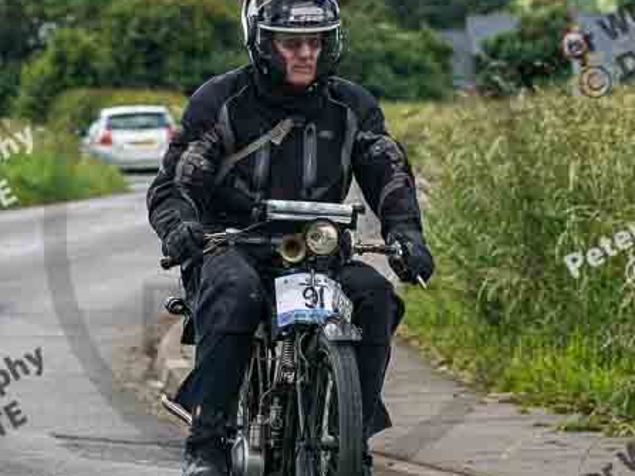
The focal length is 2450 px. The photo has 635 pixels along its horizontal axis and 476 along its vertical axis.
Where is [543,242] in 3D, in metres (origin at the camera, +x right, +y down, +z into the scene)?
(1.33, 0.03, 14.51)

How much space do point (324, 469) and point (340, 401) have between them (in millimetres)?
378

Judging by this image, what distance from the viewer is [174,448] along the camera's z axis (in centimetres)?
1219

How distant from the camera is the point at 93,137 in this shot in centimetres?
4804

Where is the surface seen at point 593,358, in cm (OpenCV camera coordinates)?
(147, 65, 1315)

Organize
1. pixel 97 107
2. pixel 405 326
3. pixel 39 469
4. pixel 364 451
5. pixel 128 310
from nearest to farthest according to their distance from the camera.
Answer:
pixel 364 451 → pixel 39 469 → pixel 405 326 → pixel 128 310 → pixel 97 107

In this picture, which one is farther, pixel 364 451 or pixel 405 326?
pixel 405 326

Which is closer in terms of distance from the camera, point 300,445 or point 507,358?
point 300,445

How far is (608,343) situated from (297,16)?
4576mm

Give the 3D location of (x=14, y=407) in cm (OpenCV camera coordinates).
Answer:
(-170, 95, 1378)

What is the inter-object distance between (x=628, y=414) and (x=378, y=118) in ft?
11.0

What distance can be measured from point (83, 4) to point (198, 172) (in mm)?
49030

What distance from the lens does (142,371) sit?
1596cm

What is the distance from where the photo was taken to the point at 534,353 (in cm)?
1380

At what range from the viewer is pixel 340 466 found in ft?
26.9

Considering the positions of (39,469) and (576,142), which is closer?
(39,469)

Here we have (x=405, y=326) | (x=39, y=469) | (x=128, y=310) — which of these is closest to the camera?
(x=39, y=469)

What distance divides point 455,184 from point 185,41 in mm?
55952

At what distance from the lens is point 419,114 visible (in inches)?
803

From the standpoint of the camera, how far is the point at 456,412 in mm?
12504

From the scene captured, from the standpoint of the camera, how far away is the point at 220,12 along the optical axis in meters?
73.1

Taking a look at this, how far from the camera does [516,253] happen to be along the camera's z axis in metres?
14.5

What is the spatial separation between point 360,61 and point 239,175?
228 ft
